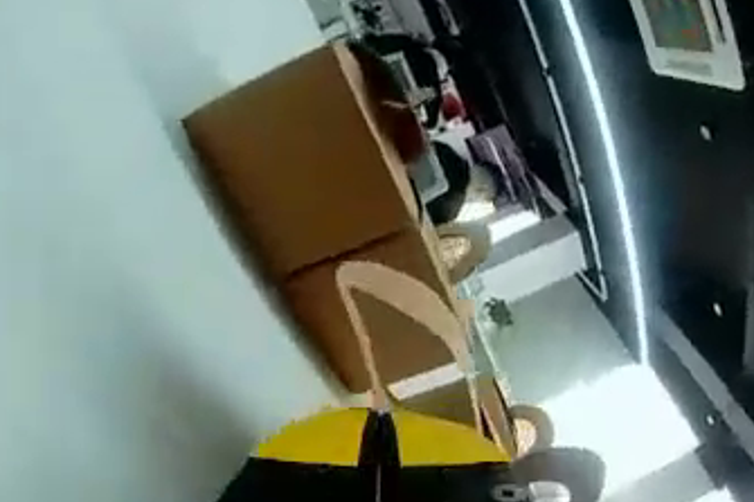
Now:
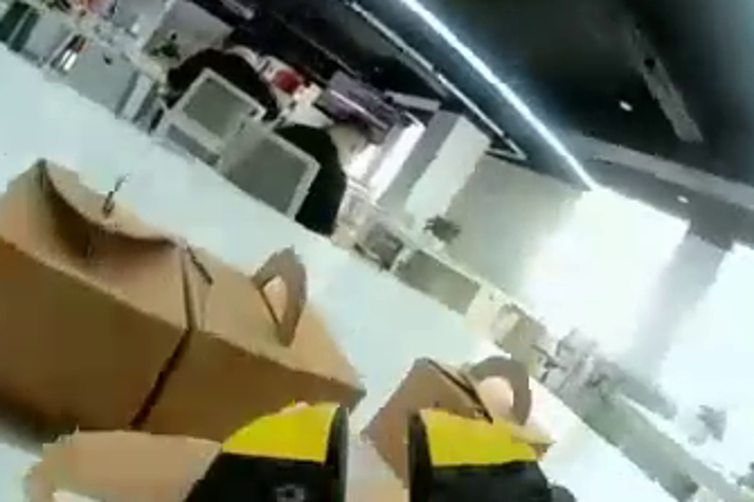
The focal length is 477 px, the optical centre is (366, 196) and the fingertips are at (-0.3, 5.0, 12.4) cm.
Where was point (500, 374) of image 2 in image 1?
[529, 420]
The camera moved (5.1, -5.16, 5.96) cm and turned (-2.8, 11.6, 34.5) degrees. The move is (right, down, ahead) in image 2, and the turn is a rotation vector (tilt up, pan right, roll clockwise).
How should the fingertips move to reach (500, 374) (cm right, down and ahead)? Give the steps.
Match in image 1: (529, 420)
Lens distortion: noticeable, but triangulation still works here
Corrected for the turn = (529, 420) rotated by (2.8, -11.6, -34.5) degrees = (512, 286)
Disparity in y = 286 - 374 = -88 px
Pixels from centre = 286 - 196 = 90 px
Depth = (focal length · move down - pixels from centre · move ahead) / disparity = (477 · (-5.16) - 90 · 5.96) / (-88) = (-2461.32 - 536.4) / (-88) = -2997.72 / (-88) = 34.1 cm
Right of the camera ≈ 10.4 cm
Down from the camera ≈ 13.8 cm
Offset = (right, down, depth) - fingertips = (10.4, 13.8, 34.1) - (-0.3, 5.0, 12.4) = (10.7, 8.8, 21.7) cm
Would the fingertips close on that exact spot? no
